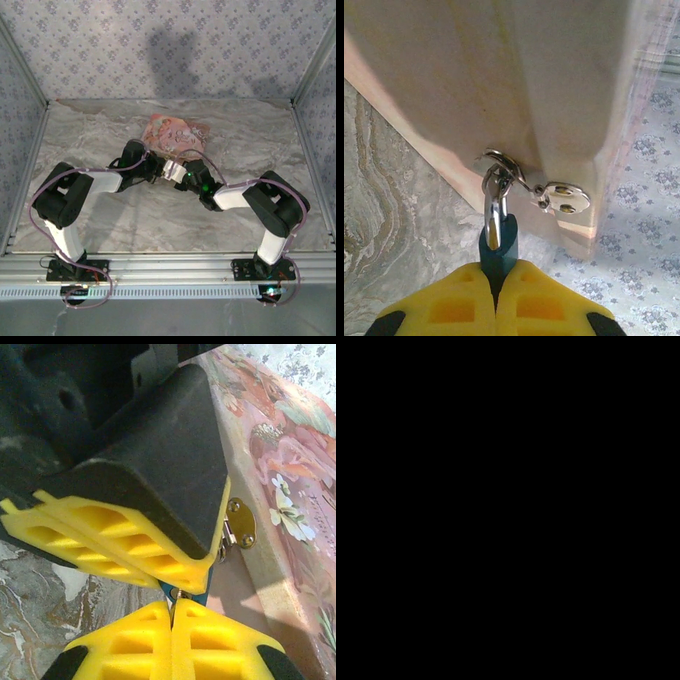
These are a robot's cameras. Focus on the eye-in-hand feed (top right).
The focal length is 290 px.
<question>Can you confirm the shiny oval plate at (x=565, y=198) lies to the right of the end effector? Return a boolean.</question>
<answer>True</answer>
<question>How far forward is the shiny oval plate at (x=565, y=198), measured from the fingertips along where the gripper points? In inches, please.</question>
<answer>0.7 inches or so.</answer>
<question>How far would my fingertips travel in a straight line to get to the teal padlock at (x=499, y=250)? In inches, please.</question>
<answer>Approximately 0.7 inches.</answer>
